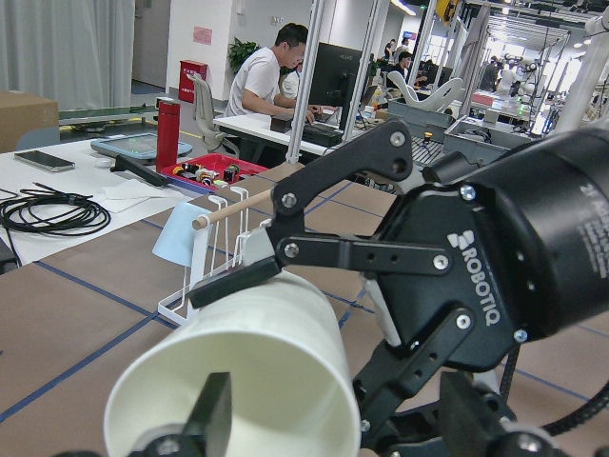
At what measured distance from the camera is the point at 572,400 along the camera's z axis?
0.657 metres

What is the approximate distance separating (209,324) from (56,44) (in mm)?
4329

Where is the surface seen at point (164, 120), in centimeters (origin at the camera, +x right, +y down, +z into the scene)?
(-43.4, -32.3, 132.4)

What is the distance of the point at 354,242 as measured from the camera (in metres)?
0.168

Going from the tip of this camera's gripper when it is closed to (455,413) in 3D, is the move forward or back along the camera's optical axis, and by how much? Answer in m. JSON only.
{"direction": "back", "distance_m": 0.024}

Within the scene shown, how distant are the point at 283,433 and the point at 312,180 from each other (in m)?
0.104

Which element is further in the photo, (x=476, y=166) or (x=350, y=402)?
(x=476, y=166)

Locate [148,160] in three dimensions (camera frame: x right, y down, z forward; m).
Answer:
(-0.510, -0.216, 1.407)

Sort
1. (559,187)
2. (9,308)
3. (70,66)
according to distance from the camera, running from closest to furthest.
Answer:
1. (559,187)
2. (9,308)
3. (70,66)

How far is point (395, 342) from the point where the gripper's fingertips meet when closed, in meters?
0.032

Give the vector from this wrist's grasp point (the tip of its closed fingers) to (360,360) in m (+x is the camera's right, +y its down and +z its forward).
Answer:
(0.064, 0.136, 0.485)

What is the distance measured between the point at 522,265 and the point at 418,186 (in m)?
0.049

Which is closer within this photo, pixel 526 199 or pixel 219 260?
pixel 526 199

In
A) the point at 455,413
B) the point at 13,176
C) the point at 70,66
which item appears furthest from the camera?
the point at 70,66

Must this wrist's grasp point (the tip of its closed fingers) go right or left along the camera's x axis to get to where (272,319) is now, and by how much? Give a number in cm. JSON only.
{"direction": "left", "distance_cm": 2.4}

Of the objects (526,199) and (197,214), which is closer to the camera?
(526,199)

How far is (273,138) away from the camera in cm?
207.8

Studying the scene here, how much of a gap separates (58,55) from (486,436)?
14.456 feet

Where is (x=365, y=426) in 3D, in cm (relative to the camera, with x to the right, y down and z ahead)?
(2.3, 7.9, 17.5)

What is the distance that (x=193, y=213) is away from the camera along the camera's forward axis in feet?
2.008

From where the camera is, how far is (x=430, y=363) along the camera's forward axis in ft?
0.566

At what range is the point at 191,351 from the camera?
18.3 centimetres

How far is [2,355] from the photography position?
520 mm

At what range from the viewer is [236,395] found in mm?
190

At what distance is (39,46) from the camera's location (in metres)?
3.501

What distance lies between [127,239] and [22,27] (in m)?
3.479

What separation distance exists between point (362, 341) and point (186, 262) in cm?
29.5
